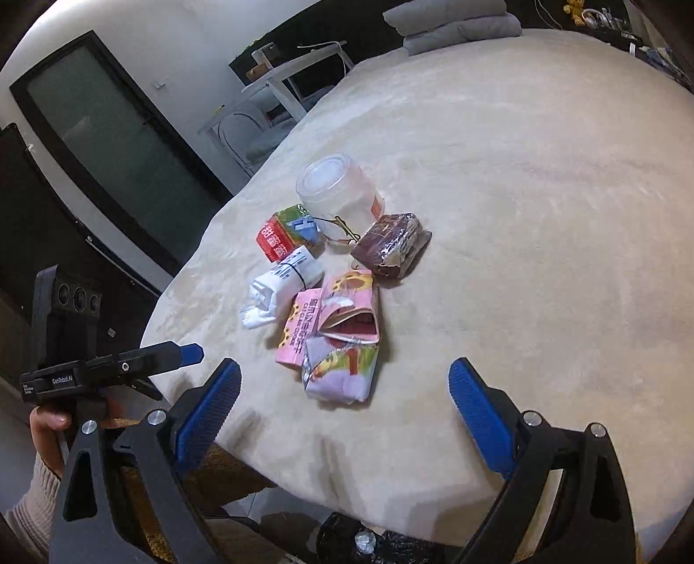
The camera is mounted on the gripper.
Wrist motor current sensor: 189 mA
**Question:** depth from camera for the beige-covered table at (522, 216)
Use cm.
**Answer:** 18.2

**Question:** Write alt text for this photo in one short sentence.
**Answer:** A gripper with blue pads faces a cluster of colourful wrappers and a clear plastic container in a room.

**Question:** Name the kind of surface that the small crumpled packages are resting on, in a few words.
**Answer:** A beige, cloth-covered surface

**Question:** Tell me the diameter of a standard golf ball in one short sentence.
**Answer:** A standard golf ball is at least 42.67 mm (1.68 inches) in diameter.

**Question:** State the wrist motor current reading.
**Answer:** 189 mA

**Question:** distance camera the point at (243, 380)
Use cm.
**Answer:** 23.1

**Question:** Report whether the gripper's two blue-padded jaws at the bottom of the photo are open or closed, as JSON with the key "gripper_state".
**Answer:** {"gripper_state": "open"}

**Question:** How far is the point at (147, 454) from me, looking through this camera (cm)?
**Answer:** 4.8

